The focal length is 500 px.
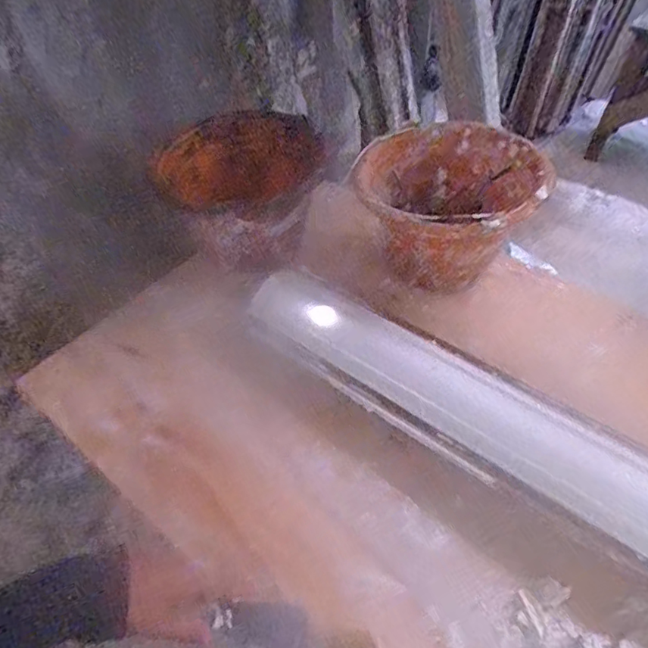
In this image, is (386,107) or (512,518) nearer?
(512,518)

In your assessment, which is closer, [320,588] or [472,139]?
[320,588]

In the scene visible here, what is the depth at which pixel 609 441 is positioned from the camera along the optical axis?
20.14 inches

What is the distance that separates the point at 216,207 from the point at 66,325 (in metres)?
0.343

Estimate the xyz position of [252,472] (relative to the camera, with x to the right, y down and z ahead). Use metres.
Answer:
(-0.080, 0.166, 0.558)

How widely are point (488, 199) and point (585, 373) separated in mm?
284

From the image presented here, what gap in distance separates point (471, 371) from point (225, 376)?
0.303 metres

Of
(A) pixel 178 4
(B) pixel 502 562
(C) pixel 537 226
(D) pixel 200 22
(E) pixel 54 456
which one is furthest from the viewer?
(C) pixel 537 226

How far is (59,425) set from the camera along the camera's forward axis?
616mm

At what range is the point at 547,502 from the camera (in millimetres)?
484

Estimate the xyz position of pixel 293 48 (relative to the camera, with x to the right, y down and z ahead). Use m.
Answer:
(-0.049, -0.437, 0.793)

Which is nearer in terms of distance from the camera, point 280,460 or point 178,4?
point 280,460

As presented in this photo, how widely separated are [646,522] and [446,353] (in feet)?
0.825

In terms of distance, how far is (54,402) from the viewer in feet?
2.061

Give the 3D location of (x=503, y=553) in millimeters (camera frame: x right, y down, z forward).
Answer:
(175, 223, 485)

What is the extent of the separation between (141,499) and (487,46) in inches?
34.42

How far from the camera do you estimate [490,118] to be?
93.7cm

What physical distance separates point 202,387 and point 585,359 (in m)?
0.498

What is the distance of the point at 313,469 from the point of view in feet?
1.832

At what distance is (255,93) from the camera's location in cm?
81.5

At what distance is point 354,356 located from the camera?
0.592 metres

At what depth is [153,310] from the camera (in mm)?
720

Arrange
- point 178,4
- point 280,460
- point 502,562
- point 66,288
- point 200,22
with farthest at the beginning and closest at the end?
1. point 66,288
2. point 200,22
3. point 178,4
4. point 280,460
5. point 502,562
